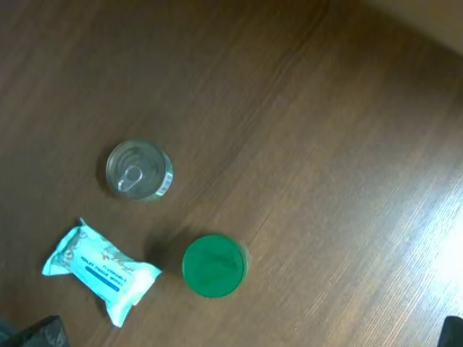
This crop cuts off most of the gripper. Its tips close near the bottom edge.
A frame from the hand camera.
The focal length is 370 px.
Operator: From the fingertips, how far forward (along the gripper axis) is the packet near x=118, y=277 in centimetres?
Robot: Approx. 28.3cm
Operator: By how much should the gripper move forward to bring its tips level with the tin can near x=139, y=168 in centimetres?
Robot: Approx. 35.0cm
Operator: Where is the packet near x=118, y=277 left-right relative to the gripper fingers, and how far in centimetres?
Robot: Left: 16.3cm
Operator: Which way to the tin can near x=139, y=168 from the tool tip, left or right?
Robot: Left
